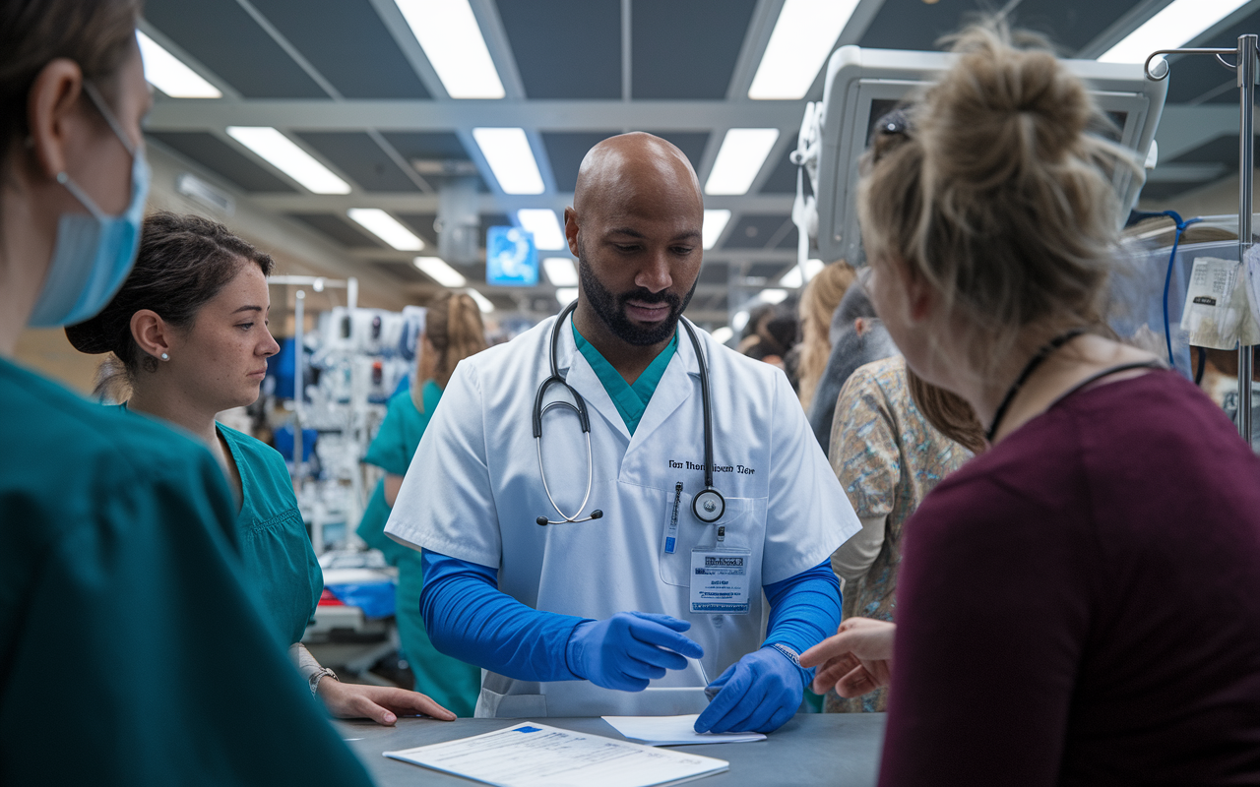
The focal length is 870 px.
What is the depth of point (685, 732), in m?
1.19
